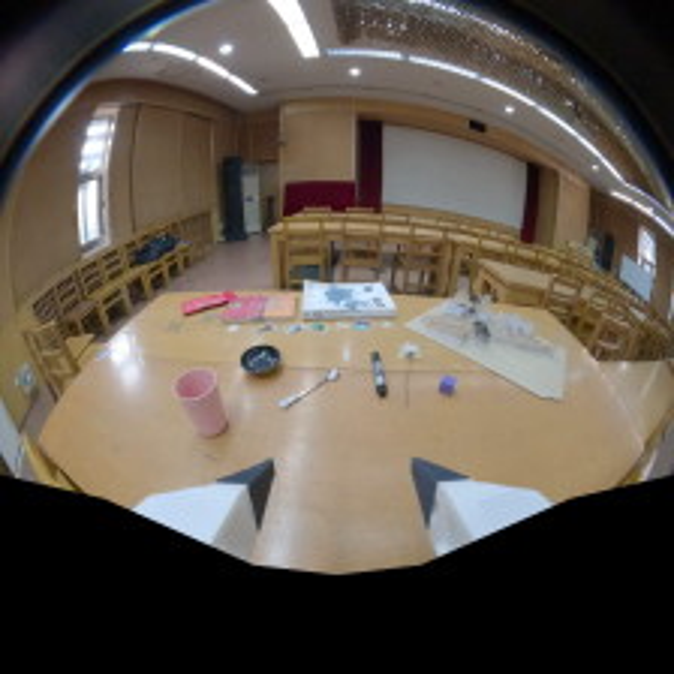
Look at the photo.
i need the depth for the book @ (347,299)
(in inches) 32.2
Looking at this photo, what's the depth of the table @ (347,437) (inches)? 16.7
Checking: how far is the spoon @ (308,389) from my camera right now (inches)? 20.6
Estimate the depth separation of the surface at (467,248) relative to the black marker @ (377,374). (in inches) 69.2
Which would the camera see as farther away: the dark bowl @ (260,359) or the surface at (254,452)? dark bowl @ (260,359)
